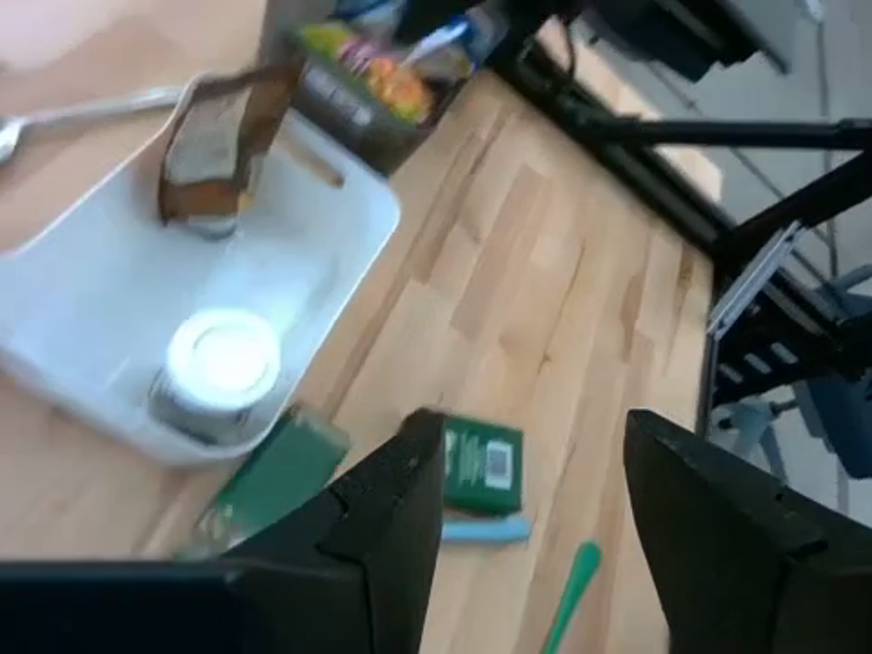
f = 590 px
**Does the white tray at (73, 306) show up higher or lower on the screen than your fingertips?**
Higher

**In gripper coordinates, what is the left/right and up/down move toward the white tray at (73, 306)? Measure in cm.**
Left by 23.5 cm, down by 3.9 cm

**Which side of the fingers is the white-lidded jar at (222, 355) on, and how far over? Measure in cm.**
Left by 12.0 cm

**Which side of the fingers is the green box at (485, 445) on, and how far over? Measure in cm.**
Left by 1.0 cm

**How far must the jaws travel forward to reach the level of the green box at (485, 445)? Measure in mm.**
253 mm

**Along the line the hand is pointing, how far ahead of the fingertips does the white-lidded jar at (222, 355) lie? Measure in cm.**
13.0 cm

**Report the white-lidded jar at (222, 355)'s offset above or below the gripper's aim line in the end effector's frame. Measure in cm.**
Down by 3.7 cm

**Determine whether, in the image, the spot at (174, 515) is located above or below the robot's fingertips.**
Below

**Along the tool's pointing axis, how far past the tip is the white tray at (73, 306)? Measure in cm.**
20.6 cm

